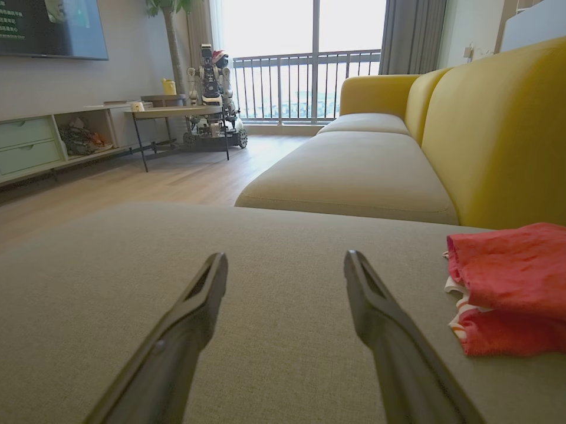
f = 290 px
Now find how far the surface at (468, 279) is from the dark wall screen at (15, 29). Answer in a sentence. The actual distance between the dark wall screen at (15, 29) and the surface at (468, 279) is close to 2953 mm.
Now find how far the surface at (245, 365) is from the surface at (273, 331). Answer in a sentence. The actual distance between the surface at (273, 331) and the surface at (245, 365) is close to 41 mm.
Now find how far the surface at (331, 221) is from the surface at (230, 166). Answer in a sentence. The actual distance between the surface at (230, 166) and the surface at (331, 221) is close to 2095 mm.
